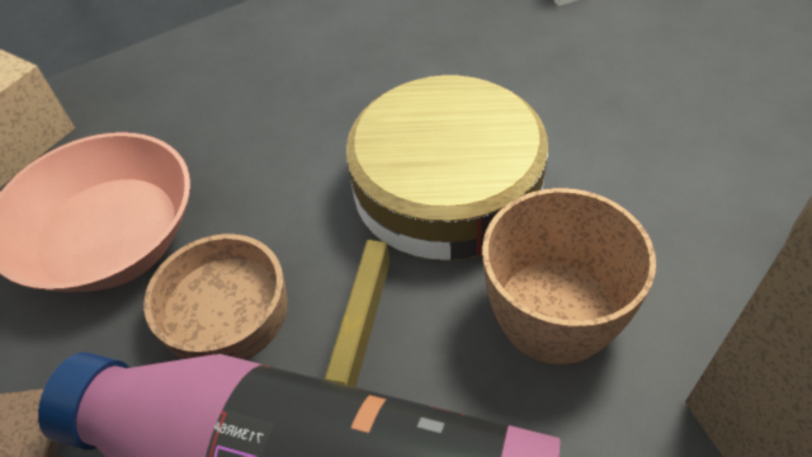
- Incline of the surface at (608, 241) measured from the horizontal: 81°
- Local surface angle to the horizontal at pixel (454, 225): 88°
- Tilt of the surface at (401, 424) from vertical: 65°
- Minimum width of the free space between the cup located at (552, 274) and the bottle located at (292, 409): 3.3 centimetres
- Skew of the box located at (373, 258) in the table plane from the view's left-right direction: 78°
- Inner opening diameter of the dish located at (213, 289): 4.9 centimetres
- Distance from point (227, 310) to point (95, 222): 8.3 centimetres
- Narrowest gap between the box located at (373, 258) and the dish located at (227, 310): 2.6 centimetres
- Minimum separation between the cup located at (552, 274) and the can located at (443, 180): 0.7 centimetres
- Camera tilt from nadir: 38°
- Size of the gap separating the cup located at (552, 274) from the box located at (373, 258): 4.3 centimetres
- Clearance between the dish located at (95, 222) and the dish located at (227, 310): 0.5 centimetres
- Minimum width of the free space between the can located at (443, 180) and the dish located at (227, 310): 4.2 centimetres
